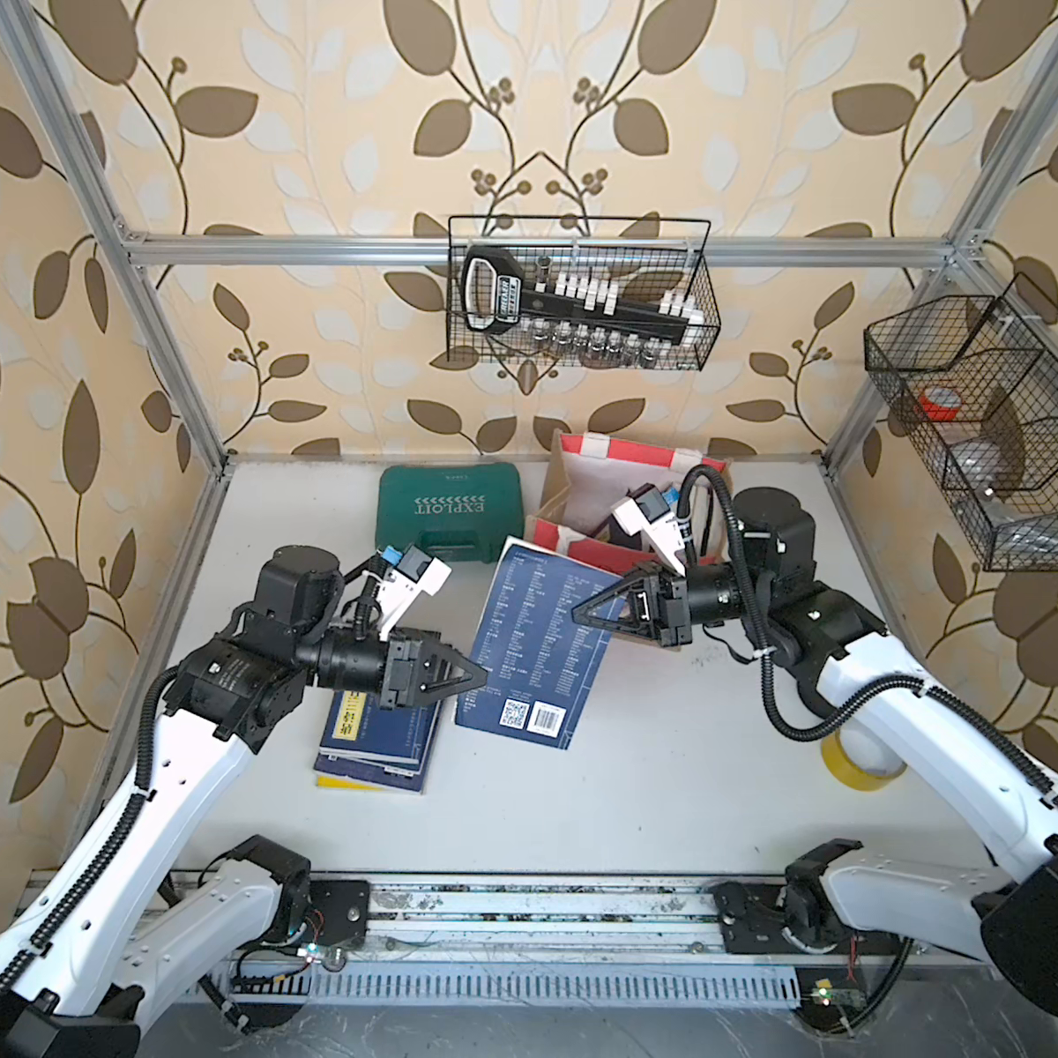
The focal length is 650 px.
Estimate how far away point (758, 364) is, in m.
1.096
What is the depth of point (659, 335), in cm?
86.3
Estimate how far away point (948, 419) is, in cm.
84.0
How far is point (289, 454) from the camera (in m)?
1.254
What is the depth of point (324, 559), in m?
0.549
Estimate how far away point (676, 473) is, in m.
0.924
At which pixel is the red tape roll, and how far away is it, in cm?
(939, 402), 81.5 cm
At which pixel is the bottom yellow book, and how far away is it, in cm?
(338, 782), 84.0 cm
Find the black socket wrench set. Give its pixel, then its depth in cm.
(507, 295), 86.7 cm
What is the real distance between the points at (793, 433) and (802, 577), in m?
0.724
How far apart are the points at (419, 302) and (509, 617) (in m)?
0.592
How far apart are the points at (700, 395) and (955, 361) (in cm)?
36.7
